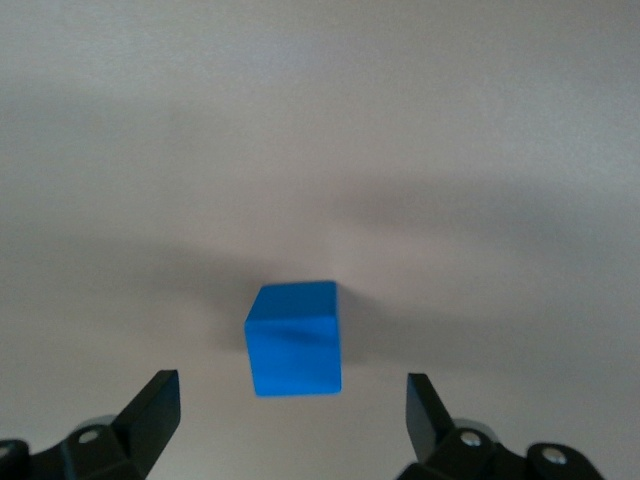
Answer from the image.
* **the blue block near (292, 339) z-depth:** 208 millimeters
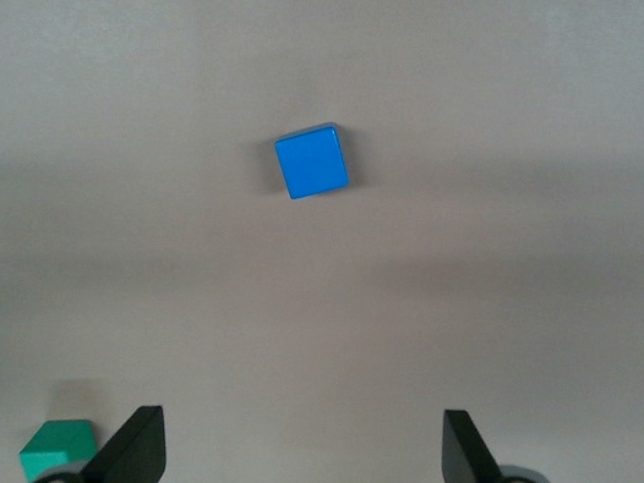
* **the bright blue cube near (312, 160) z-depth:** 384 millimeters
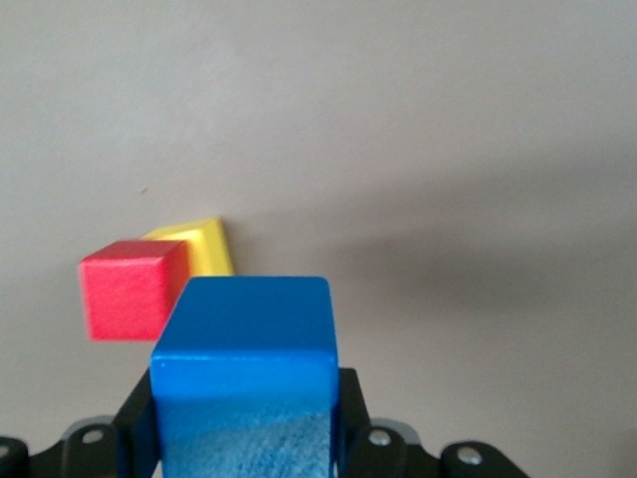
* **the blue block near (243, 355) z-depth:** 135 millimeters
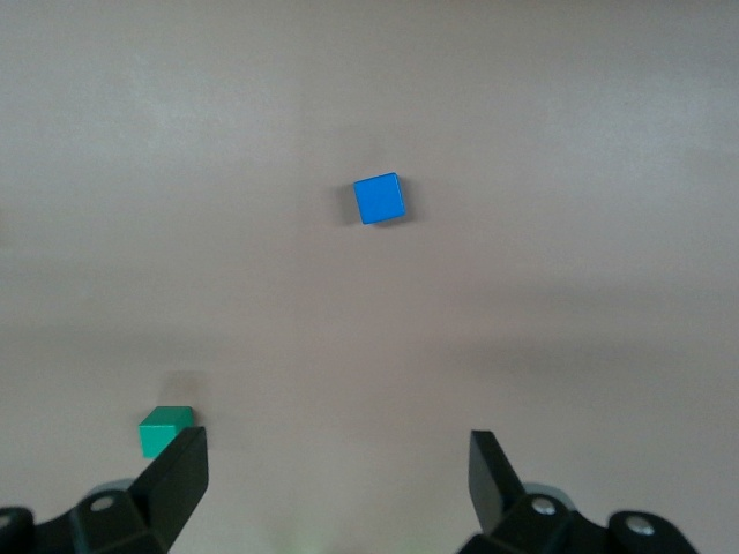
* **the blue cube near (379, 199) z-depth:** 506 millimeters
